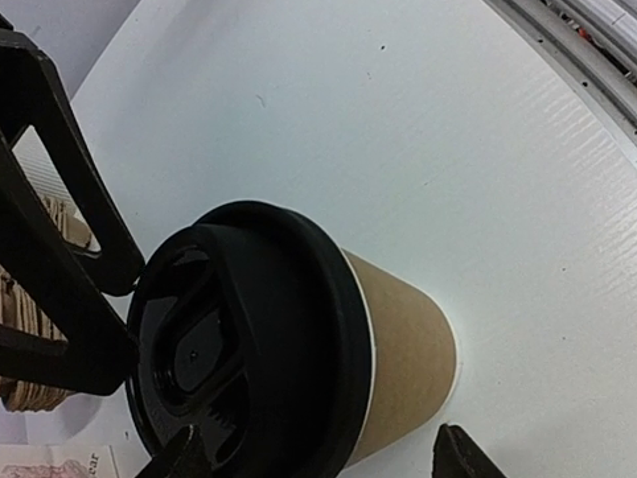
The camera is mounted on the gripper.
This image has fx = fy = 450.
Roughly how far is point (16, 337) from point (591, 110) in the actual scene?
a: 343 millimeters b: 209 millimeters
b: 209 millimeters
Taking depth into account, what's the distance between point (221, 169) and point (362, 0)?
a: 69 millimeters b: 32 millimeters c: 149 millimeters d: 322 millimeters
c: 149 millimeters
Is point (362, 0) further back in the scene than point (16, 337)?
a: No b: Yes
b: Yes
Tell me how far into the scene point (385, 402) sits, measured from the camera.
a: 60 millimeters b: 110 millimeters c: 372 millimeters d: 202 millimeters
b: 110 millimeters
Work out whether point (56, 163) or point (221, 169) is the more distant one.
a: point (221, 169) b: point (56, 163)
a: point (221, 169)
